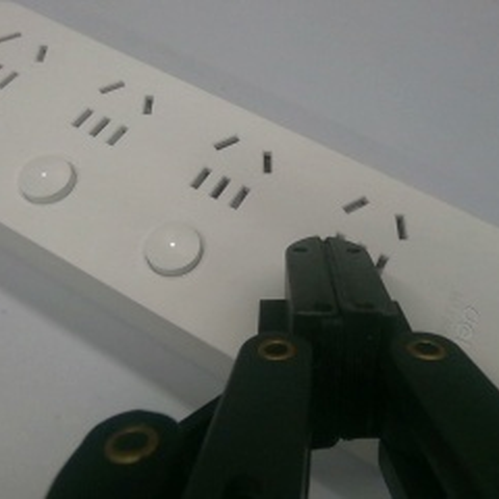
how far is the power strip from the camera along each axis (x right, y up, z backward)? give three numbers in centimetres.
(-3.5, 1.7, -12.4)
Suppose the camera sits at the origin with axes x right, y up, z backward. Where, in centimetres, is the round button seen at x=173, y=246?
(-2.5, 0.1, -11.5)
